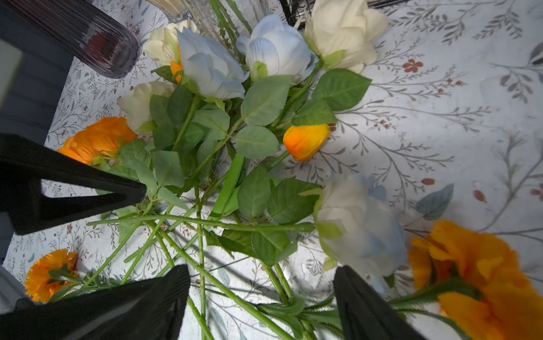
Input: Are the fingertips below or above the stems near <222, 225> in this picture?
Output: below
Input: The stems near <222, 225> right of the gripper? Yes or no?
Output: no
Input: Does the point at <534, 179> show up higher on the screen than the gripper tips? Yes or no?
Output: yes
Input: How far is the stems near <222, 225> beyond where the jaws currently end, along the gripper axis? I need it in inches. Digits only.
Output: 3
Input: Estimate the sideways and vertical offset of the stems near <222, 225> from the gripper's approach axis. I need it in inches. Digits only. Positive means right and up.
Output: -2, -2
